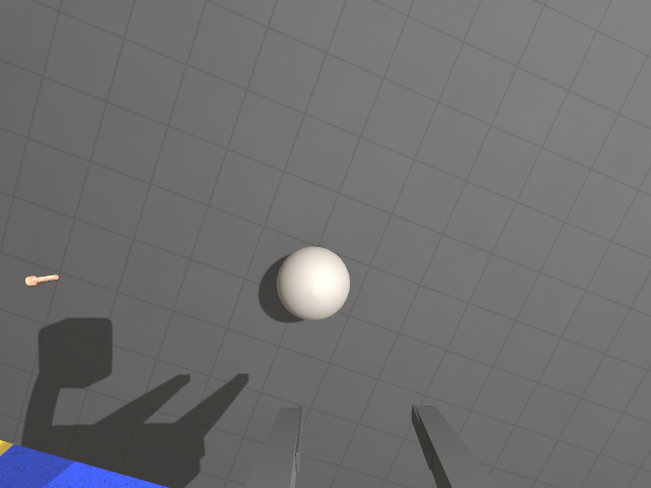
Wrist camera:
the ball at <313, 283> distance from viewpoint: 231 mm
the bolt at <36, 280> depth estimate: 272 mm
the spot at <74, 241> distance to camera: 273 mm
